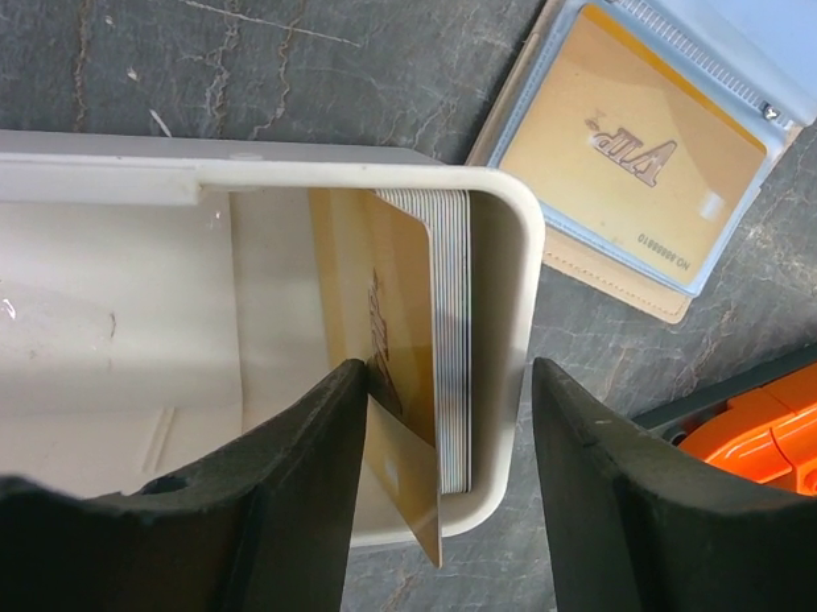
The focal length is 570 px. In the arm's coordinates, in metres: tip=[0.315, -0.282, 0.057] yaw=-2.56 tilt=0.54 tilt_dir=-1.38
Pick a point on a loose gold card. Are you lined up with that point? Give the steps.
Loose gold card: pixel (401, 309)
Going straight down, the gripper lands at: (447, 368)
Error right in the image ≈ -0.013 m
Error up in the image ≈ 0.024 m
Image right, in the arm's axes = (cos(yaw), sin(yaw)) = (cos(-2.56), sin(-2.56)) = (-0.836, -0.549)
Image up, in the arm's axes = (-sin(yaw), cos(yaw)) = (0.549, -0.836)
Move = error right · image right + error up · image up = -0.013 · (-0.836, -0.549) + 0.024 · (0.549, -0.836) = (0.024, -0.013) m
New position = tip + move = (0.315, -0.282) + (0.024, -0.013) = (0.339, -0.295) m
Distance to move = √(0.024² + (-0.013)²) = 0.027 m
Lined up (within 0.02 m)? 0.027 ≥ 0.02, so no
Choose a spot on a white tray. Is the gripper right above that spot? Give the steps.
White tray: pixel (85, 177)
Going straight down, the gripper lands at: (447, 368)
Error right in the image ≈ -0.067 m
Error up in the image ≈ 0.057 m
Image right, in the arm's axes = (cos(yaw), sin(yaw)) = (cos(-2.56), sin(-2.56)) = (-0.836, -0.549)
Image up, in the arm's axes = (-sin(yaw), cos(yaw)) = (0.549, -0.836)
Move = error right · image right + error up · image up = -0.067 · (-0.836, -0.549) + 0.057 · (0.549, -0.836) = (0.087, -0.011) m
New position = tip + move = (0.315, -0.282) + (0.087, -0.011) = (0.402, -0.293) m
Distance to move = √(0.087² + (-0.011)²) = 0.088 m
Lined up (within 0.02 m)? 0.088 ≥ 0.02, so no
